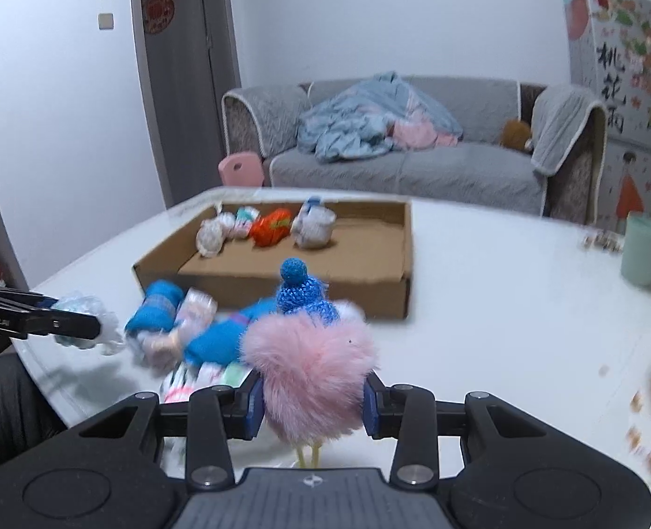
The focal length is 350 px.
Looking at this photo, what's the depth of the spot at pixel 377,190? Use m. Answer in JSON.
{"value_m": 1.358}
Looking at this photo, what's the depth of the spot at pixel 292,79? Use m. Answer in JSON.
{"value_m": 1.988}
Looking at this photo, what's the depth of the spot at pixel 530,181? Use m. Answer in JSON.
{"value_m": 1.079}
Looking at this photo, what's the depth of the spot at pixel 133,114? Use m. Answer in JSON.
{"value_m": 1.385}
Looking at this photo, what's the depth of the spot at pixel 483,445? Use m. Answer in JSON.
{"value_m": 0.063}
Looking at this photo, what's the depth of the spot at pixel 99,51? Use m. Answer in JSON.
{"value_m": 1.114}
